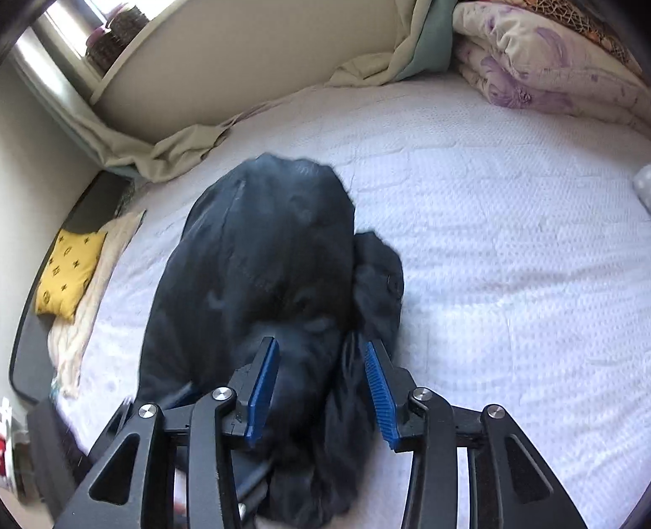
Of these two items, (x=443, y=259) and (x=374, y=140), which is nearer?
(x=443, y=259)

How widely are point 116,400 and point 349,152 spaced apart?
2.093 ft

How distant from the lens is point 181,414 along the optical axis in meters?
0.062

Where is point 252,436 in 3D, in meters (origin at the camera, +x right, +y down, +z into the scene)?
(-0.020, 0.048, 0.058)

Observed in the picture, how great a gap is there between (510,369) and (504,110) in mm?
416

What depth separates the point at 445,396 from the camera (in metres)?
0.167

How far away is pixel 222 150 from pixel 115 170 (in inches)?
19.04

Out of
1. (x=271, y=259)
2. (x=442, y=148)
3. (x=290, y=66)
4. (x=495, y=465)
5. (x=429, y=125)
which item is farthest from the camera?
(x=290, y=66)

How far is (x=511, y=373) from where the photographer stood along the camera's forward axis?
15.0 cm

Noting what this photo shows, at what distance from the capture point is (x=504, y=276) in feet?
0.624

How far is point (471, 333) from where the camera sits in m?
0.182

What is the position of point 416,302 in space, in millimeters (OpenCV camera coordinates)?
(80, 33, 218)

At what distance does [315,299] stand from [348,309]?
0.024m

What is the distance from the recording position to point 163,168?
0.701 meters

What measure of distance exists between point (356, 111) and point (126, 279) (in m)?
0.702

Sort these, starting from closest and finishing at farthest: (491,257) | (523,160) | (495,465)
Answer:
1. (495,465)
2. (491,257)
3. (523,160)

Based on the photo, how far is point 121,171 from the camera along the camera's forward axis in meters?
0.688

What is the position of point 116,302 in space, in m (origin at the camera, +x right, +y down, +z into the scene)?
(-0.565, 0.093, 0.524)

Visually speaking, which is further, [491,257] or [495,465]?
[491,257]

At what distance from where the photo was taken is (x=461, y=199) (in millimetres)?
251

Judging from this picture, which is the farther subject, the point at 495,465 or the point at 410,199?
the point at 410,199

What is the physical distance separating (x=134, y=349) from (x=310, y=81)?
803 millimetres

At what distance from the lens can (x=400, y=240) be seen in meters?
0.257
